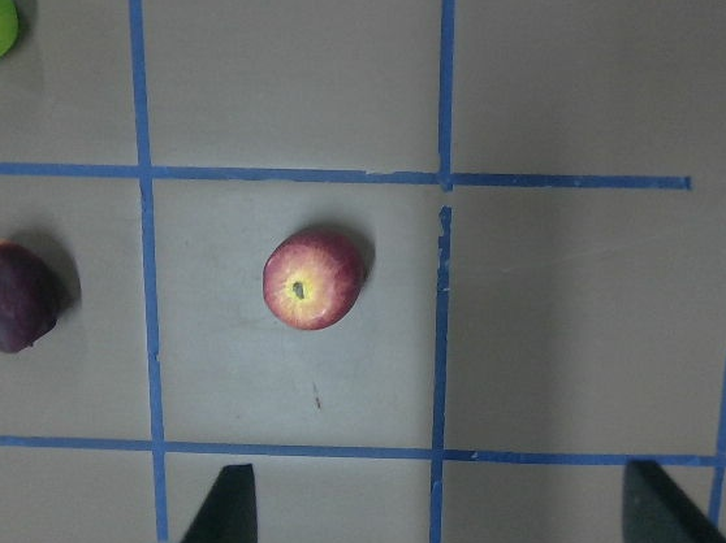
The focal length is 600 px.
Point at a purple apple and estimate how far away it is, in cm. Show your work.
Pixel: (13, 289)
Edge pixels: (15, 243), (15, 351)
Span in the image = 351 − 243 = 108 px
Actual span ≈ 8.3 cm
Depth = focal length × actual span / span in the image = 600 × 8.3 / 108 = 46.1 cm
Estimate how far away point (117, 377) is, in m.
0.51
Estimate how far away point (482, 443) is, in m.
0.52
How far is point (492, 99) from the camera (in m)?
0.47
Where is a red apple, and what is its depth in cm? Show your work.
Pixel: (314, 273)
Edge pixels: (276, 315), (350, 241)
Span in the image = √((350 − 276)² + (315 − 241)²) = 105 px
Actual span ≈ 7.9 cm
Depth = focal length × actual span / span in the image = 600 × 7.9 / 105 = 45.1 cm
